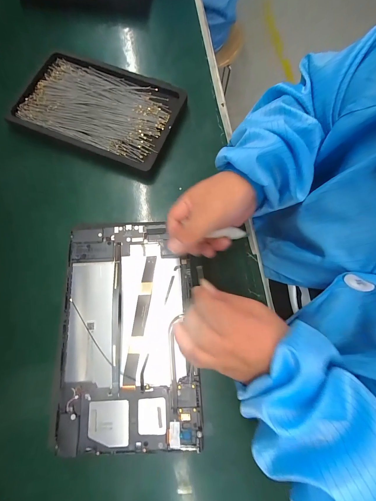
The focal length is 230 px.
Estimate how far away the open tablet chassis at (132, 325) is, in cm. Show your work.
Edges: (120, 224), (129, 452)
Real size ≈ 26.2 cm
Size in pixels = √((129 - 120)² + (452 - 224)²) = 228 px
Depth = focal length · real size / size in pixels = 230 · 26.2 / 228 = 26.4 cm
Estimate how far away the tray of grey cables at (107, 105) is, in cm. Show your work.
Edges: (28, 84), (168, 138)
Real size ≈ 23.6 cm
Size in pixels = √((168 - 28)² + (138 - 84)²) = 150 px
Depth = focal length · real size / size in pixels = 230 · 23.6 / 150 = 36.2 cm
